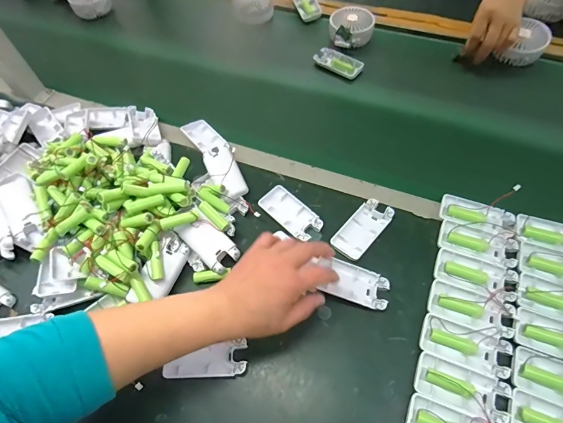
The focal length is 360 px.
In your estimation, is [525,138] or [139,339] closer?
[139,339]

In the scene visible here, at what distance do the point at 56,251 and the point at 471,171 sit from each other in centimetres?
61.9

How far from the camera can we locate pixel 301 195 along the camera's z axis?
0.547 m

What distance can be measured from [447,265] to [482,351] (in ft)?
0.346

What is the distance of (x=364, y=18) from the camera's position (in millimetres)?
718

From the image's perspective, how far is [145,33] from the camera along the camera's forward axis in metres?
0.920

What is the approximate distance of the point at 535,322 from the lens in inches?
16.85

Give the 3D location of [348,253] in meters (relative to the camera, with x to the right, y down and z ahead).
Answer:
(0.090, 0.056, 0.486)

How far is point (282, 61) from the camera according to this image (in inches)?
28.55

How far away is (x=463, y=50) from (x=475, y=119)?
0.523 ft

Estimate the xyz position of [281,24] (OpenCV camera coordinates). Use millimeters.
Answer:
(-1, -407, 786)

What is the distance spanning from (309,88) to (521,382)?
21.85 inches

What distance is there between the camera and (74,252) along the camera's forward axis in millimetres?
457

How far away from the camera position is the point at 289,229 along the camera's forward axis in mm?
511

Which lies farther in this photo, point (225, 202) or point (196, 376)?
point (225, 202)

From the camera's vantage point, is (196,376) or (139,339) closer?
(139,339)

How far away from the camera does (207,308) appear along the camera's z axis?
346 mm

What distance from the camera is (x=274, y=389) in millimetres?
413

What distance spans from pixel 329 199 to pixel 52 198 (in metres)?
0.400

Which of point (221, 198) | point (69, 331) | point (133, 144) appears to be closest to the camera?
point (69, 331)

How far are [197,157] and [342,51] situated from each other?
0.381 metres

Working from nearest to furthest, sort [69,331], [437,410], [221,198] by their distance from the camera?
[69,331] < [437,410] < [221,198]

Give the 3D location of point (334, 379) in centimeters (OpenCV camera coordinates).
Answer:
(6.1, 19.2, 41.2)
